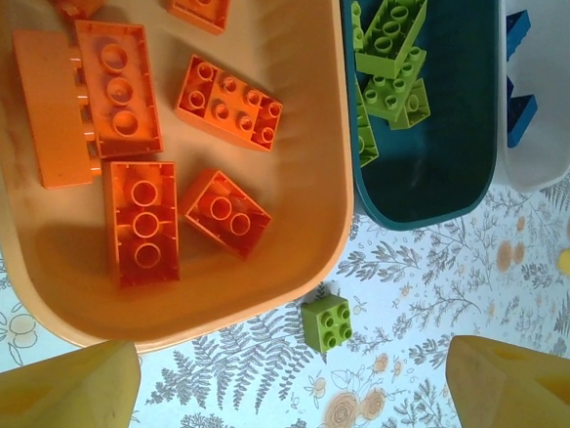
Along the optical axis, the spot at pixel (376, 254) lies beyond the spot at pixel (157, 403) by 103 millimetres.
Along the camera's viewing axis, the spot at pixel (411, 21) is 282 millimetres out.
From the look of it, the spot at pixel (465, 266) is 416 millimetres from the camera.
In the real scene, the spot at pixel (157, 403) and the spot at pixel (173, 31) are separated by 217 millimetres, point to point.
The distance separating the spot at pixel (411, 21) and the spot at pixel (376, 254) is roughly 185 millimetres.
